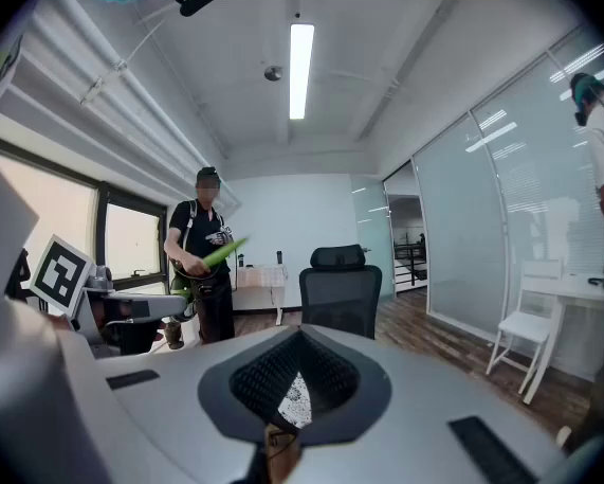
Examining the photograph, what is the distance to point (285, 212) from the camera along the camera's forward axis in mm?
2725

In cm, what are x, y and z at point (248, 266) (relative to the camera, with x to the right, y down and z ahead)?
(-79.0, 35.5, 225.0)

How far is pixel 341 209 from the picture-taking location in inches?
110.00

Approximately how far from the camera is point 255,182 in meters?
2.770

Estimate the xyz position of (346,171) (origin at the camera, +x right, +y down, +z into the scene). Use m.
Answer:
(0.859, -1.376, 2.910)

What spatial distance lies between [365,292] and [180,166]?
6.658ft

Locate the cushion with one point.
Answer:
[296,395]

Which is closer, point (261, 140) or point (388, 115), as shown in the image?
point (388, 115)

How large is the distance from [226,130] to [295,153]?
52.46 inches

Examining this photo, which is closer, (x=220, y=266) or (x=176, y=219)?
(x=176, y=219)

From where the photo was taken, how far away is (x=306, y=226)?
272.2 centimetres

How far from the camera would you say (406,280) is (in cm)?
309.8

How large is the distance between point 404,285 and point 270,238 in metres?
2.921

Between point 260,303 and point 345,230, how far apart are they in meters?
1.945

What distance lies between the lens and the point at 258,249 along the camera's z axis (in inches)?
103.64

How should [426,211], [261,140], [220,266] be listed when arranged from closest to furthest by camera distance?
[220,266], [426,211], [261,140]

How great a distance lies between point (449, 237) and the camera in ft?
5.109

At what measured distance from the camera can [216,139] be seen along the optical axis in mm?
2403
